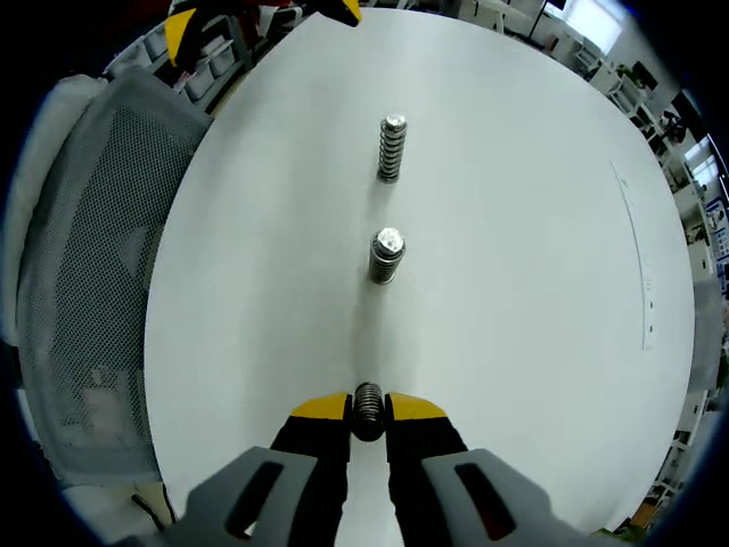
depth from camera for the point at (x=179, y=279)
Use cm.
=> about 15.8 centimetres
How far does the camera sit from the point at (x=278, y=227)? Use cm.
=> about 16.6 centimetres
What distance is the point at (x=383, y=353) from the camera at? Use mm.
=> about 150 millimetres
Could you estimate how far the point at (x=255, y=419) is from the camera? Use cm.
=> about 13.9 centimetres
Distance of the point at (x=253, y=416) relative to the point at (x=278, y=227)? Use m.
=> about 0.142 metres
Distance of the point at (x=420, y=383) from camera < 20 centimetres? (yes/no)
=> yes
